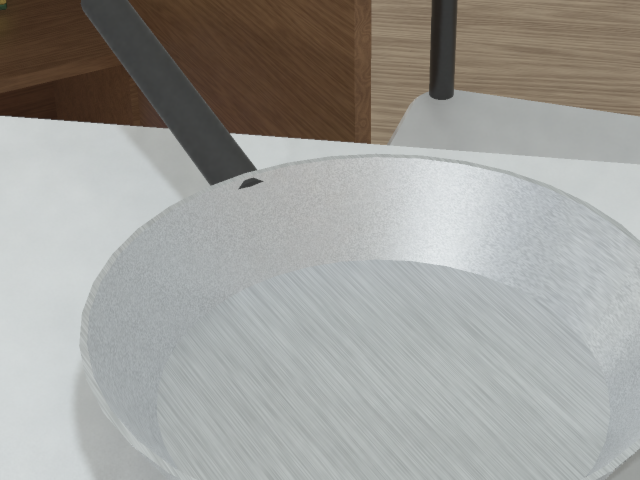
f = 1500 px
[request] Depth estimate for the point at [149, 417], please. Report lengths in inches. Just the number.
[reply] 23.5
[request] Depth estimate for the point at [111, 427], please. Report lengths in inches. Just the number.
[reply] 23.9
[request] Depth estimate for the point at [127, 345], please. Report lengths in inches. Just the number.
[reply] 24.1
